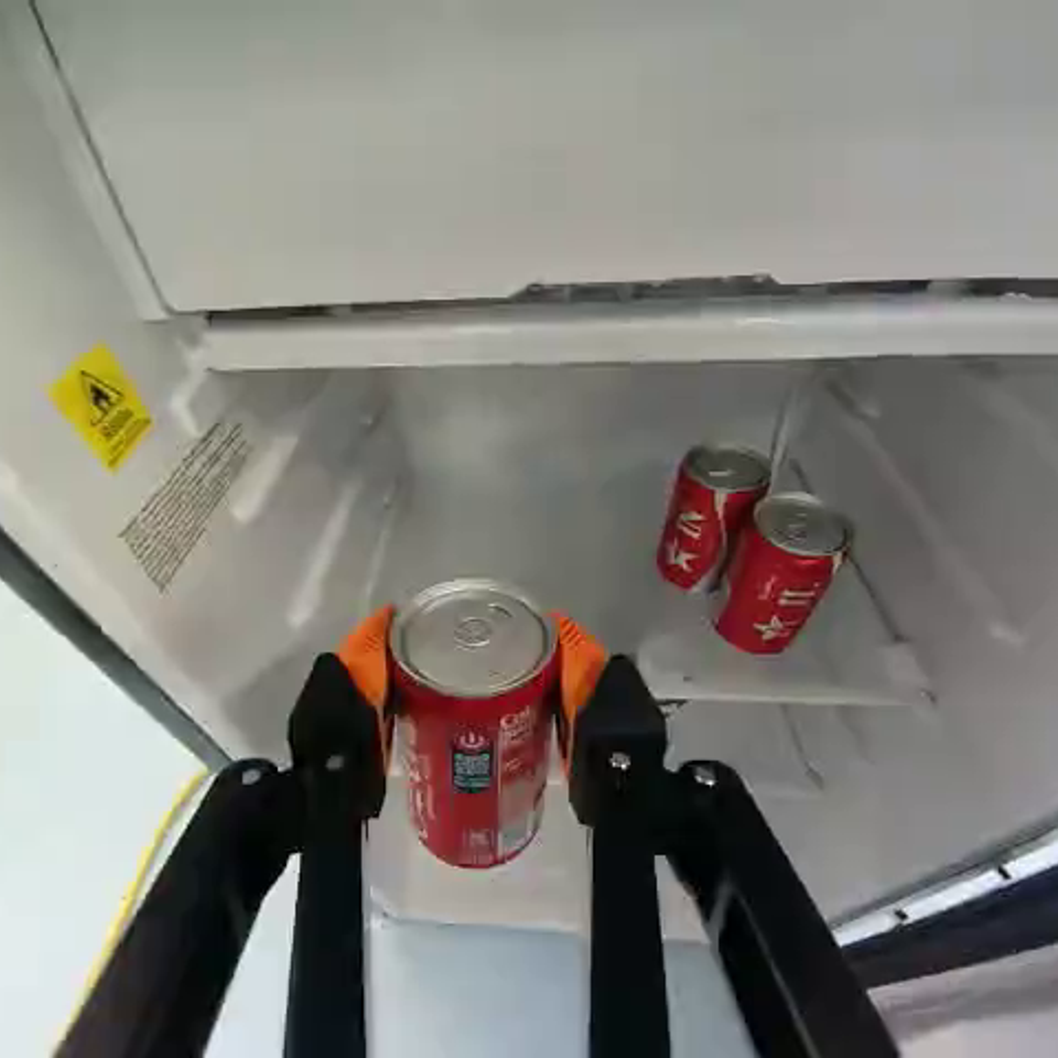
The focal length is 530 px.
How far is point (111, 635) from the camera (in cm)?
19.1
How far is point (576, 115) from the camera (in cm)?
13.4
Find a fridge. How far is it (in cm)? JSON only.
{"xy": [265, 320], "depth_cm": 19.7}
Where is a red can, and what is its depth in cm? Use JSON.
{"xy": [721, 479], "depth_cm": 34.0}
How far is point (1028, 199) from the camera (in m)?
0.142
